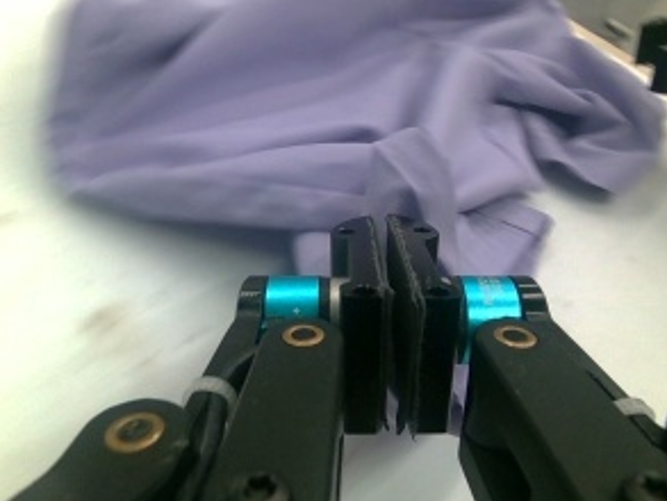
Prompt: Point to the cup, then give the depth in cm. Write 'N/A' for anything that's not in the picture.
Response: N/A

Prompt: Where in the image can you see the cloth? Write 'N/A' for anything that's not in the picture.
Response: column 310, row 94

